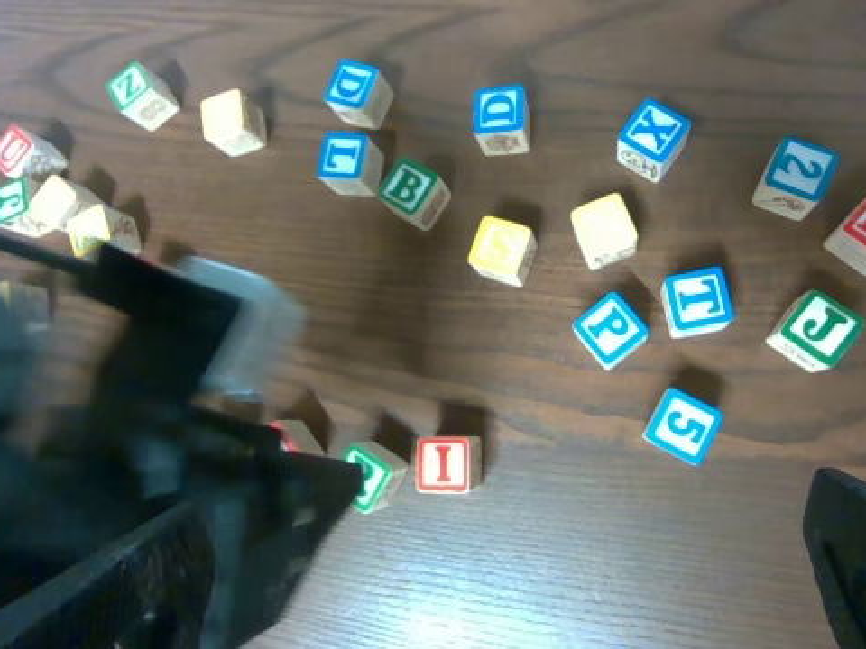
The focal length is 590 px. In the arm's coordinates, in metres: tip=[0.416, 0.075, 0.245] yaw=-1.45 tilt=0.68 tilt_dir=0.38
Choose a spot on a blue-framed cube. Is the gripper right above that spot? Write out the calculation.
Blue-framed cube: pixel (684, 422)
Spot straight below the gripper: (578, 477)
Gap right in the picture ~ 0.057 m
Gap up in the picture ~ 0.029 m
Picture right, in the arm's axes = (cos(yaw), sin(yaw)) = (cos(-1.45), sin(-1.45)) = (0.121, -0.993)
Picture up, in the arm's axes = (-sin(yaw), cos(yaw)) = (0.993, 0.121)
Move = gap right * picture right + gap up * picture up = 0.057 * (0.121, -0.993) + 0.029 * (0.993, 0.121) = (0.036, -0.053) m
New position = tip + move = (0.416, 0.075) + (0.036, -0.053) = (0.452, 0.022) m
Distance to move = sqrt(0.036**2 + (-0.053)**2) = 0.064 m
Lined up (within 0.02 m)? 0.064 >= 0.02, so no
